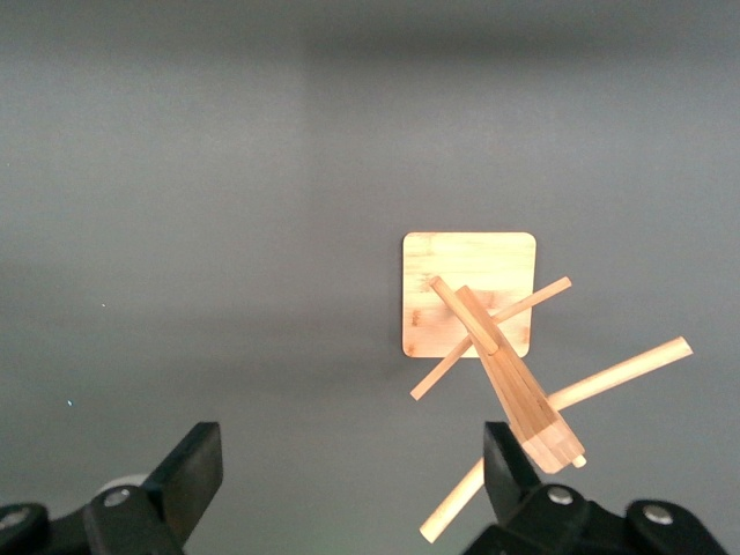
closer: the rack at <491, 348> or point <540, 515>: Point <540, 515>.
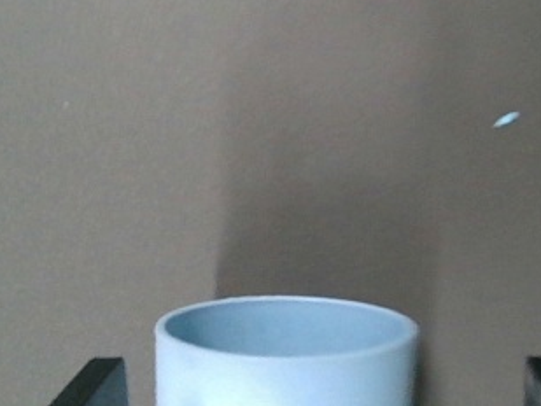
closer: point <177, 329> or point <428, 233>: Point <177, 329>.
